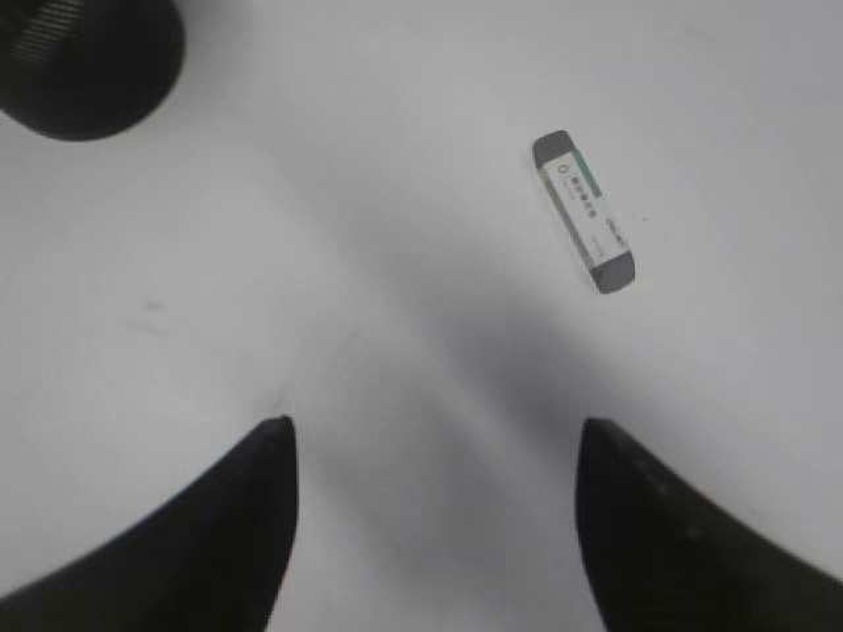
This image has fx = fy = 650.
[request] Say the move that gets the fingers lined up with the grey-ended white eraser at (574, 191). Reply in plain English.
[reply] Move 0.055 m to the right and 0.023 m up.
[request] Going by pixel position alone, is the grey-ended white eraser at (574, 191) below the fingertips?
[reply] No.
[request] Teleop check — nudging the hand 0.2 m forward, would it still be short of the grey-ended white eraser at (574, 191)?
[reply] No.
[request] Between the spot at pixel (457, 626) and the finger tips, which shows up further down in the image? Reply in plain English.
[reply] In the image, the spot at pixel (457, 626) appears further down.
